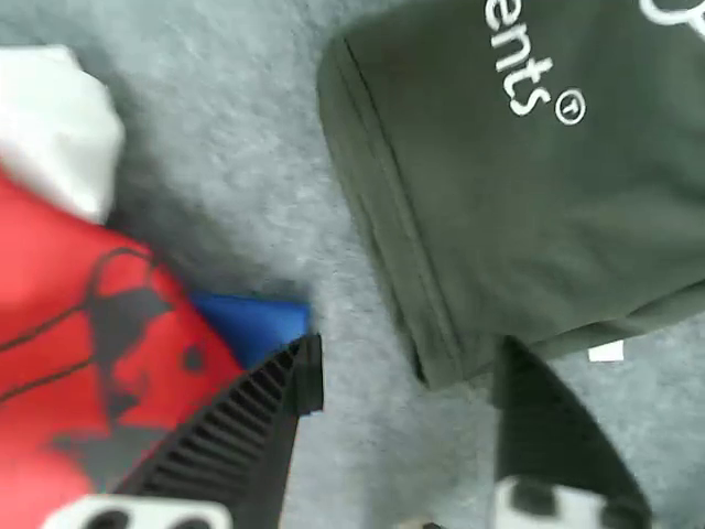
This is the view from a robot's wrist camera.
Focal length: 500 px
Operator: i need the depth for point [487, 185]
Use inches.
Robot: Approx. 7.6 in
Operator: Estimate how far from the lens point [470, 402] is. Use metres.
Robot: Approx. 0.238 m
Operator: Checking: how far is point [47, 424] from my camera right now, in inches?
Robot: Approx. 5.5 in
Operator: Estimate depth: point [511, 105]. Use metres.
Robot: Approx. 0.183 m
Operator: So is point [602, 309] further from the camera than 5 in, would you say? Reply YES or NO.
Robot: YES
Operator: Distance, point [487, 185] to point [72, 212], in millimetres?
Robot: Approx. 148 mm
